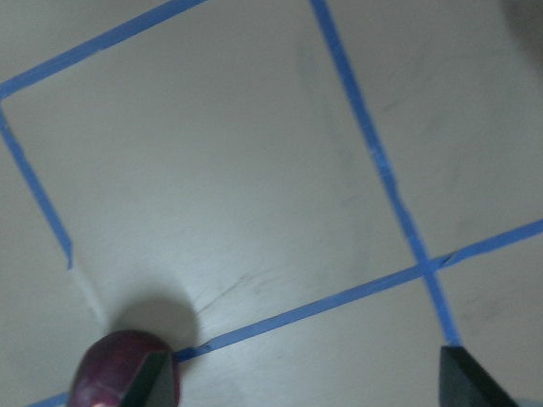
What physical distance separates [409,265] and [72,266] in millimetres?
255

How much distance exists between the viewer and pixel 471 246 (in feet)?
1.033

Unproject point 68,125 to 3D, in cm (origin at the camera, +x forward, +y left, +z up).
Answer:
(31.5, 14.5, 5.6)

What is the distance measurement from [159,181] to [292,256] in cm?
11.1

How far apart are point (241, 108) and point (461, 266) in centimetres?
19.4

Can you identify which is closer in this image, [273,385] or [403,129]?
[403,129]

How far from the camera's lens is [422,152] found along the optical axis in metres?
0.303

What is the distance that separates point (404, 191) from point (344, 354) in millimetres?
134

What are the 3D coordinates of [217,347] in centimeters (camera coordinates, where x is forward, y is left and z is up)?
(34.6, 4.2, -11.3)

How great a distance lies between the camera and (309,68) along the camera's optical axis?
0.295 meters

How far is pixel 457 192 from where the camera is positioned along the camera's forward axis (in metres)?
0.307

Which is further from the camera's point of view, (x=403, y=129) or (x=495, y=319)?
(x=495, y=319)

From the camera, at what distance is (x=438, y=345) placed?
0.333m

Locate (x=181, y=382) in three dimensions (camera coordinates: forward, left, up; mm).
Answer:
(355, 72, -144)

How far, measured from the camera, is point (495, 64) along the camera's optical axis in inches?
11.30

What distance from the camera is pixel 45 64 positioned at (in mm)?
306

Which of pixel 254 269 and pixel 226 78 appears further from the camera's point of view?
pixel 254 269

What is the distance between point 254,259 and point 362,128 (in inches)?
4.83

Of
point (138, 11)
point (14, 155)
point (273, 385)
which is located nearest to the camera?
point (138, 11)

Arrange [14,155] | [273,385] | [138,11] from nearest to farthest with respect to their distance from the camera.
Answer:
[138,11] → [14,155] → [273,385]

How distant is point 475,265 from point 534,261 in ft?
0.136

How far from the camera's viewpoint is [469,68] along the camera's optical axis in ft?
0.946

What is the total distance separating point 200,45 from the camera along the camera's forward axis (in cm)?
29.7
